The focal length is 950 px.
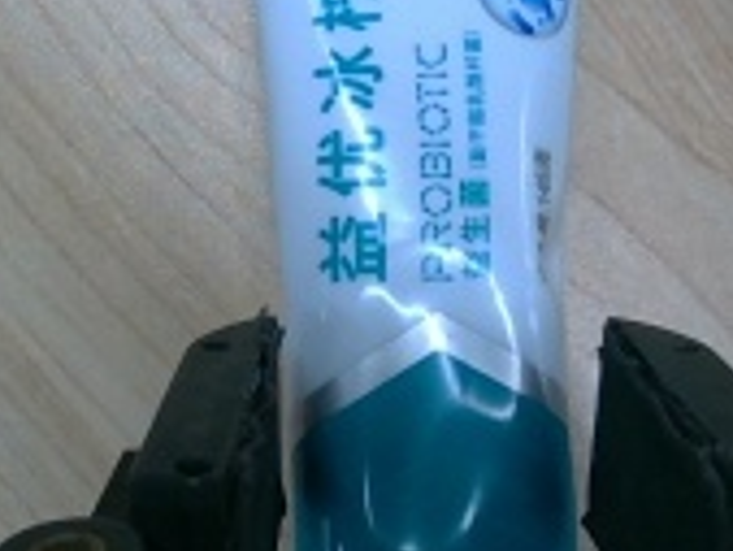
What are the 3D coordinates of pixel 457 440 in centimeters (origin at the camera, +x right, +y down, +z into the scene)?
(0.9, 1.6, 9.0)

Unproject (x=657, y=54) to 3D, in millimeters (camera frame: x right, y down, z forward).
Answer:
(39, -30, 129)

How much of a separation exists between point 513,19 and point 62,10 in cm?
6.6

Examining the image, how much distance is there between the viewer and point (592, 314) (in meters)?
0.128

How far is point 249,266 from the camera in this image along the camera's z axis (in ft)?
0.417

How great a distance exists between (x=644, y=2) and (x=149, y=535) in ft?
0.322

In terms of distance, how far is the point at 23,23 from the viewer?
0.421ft

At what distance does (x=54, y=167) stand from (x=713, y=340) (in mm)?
92

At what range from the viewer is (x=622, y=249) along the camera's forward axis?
0.128m

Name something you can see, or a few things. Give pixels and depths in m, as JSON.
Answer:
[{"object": "tube", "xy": [418, 184], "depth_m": 0.092}]

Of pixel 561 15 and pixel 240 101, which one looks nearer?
pixel 561 15

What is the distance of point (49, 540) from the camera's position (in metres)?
0.068

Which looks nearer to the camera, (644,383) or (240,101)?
(644,383)

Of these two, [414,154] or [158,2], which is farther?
[158,2]

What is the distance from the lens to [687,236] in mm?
128

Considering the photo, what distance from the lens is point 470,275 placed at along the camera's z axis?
3.60 inches

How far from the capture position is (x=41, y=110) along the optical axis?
128 mm
